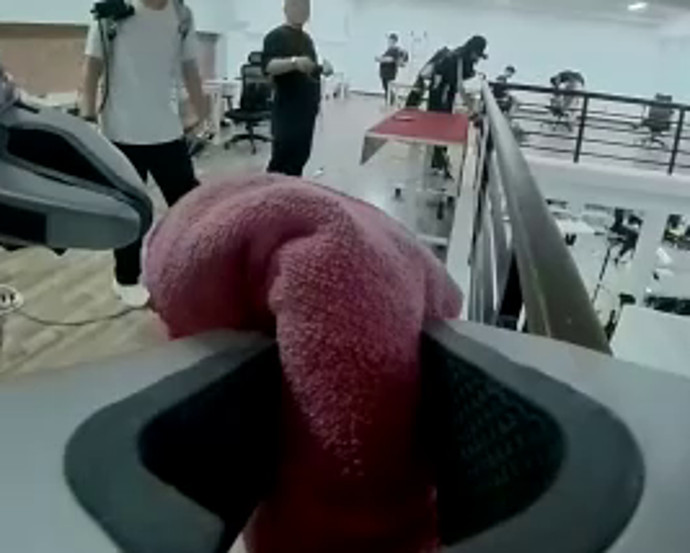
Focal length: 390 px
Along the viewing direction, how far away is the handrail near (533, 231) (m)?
0.540m
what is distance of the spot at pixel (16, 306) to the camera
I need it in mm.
1764mm
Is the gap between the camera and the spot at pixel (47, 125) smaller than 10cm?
no
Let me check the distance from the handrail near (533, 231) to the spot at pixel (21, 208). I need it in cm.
57.2cm
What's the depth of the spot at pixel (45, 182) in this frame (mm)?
171mm
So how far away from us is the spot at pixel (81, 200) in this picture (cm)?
17.9cm
